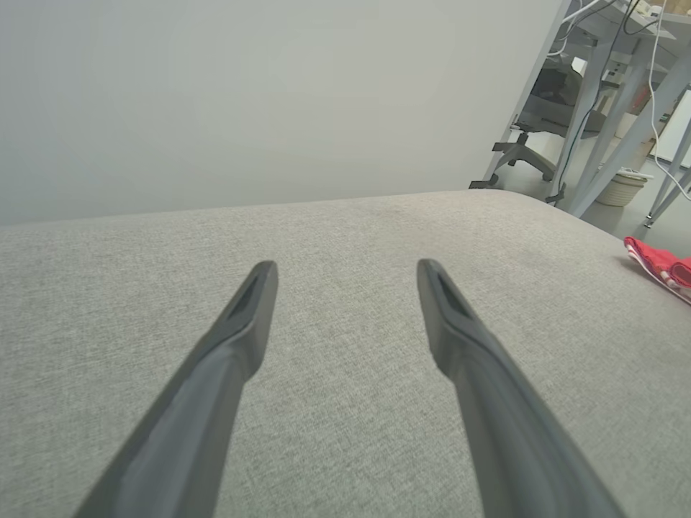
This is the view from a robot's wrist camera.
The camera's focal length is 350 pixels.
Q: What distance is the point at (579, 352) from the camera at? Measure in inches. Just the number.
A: 9.5
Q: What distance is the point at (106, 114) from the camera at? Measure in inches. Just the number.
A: 14.5
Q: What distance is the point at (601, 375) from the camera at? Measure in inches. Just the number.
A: 9.0
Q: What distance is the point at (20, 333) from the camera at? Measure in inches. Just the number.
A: 5.7
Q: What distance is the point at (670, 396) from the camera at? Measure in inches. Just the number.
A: 8.9
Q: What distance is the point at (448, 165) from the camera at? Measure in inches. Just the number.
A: 26.9
